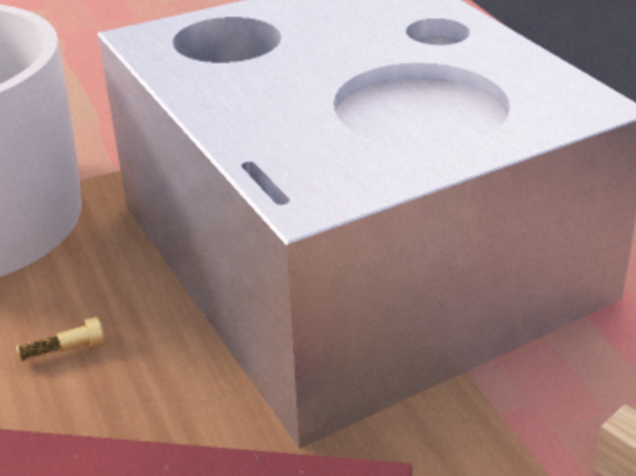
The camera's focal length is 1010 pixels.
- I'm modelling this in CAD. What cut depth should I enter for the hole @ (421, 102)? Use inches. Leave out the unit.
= 0.2
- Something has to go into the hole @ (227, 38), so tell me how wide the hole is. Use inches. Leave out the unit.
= 1.5
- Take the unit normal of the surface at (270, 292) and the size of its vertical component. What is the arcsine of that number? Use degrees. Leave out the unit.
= 0
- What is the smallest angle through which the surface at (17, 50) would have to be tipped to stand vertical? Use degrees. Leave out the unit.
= 0
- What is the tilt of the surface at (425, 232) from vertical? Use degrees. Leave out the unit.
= 0
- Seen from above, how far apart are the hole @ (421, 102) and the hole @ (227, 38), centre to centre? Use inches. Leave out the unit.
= 3.1
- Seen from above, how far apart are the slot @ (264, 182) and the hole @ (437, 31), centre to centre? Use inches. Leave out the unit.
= 4.3
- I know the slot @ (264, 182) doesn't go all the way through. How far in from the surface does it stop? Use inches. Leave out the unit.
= 0.2
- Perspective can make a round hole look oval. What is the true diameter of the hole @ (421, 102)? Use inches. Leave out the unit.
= 2.1
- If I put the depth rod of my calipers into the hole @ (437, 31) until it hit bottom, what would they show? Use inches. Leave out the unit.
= 0.3
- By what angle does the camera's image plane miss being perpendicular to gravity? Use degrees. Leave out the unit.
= 54
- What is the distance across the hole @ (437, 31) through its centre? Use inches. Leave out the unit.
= 0.9
